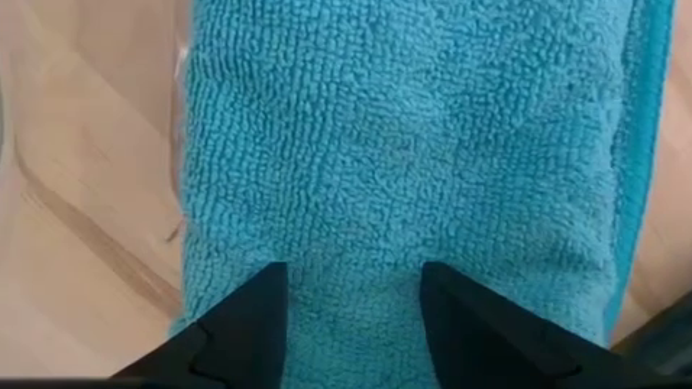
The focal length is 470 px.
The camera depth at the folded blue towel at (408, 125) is 10.5 centimetres.
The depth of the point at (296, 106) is 10.2 centimetres.
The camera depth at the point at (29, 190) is 16.6 centimetres.
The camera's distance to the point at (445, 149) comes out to 10.8 centimetres.
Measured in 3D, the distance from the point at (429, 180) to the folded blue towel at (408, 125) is 1.4 centimetres.
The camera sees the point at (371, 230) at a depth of 10.8 centimetres.
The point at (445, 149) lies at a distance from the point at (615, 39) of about 4.5 centimetres.
